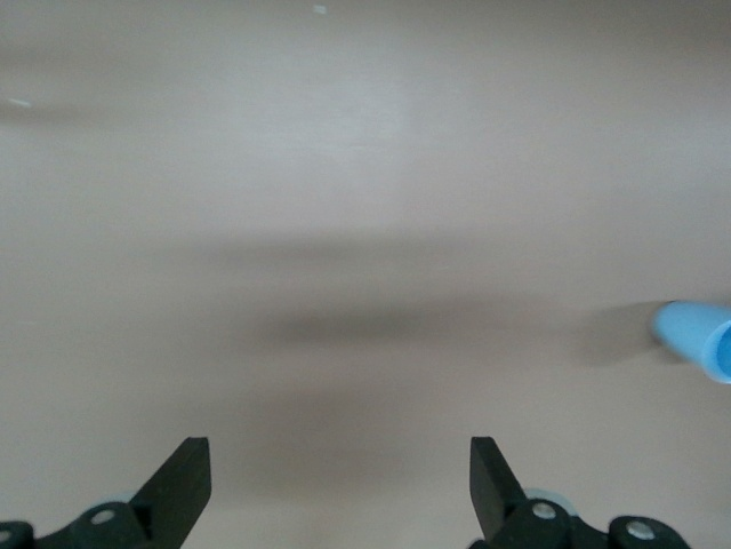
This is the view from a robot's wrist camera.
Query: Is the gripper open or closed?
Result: Open
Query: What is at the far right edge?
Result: A light blue cup
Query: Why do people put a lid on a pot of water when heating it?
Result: A lid traps heat, so the water boils faster.
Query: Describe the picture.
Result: A blue cup is at the right edge of a plain, pale, slightly shiny surface, with two black gripper fingers at the bottom.
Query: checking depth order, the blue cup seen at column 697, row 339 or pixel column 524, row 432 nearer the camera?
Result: The blue cup seen at column 697, row 339
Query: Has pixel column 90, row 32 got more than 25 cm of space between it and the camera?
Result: Yes
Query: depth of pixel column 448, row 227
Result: 54.2 cm
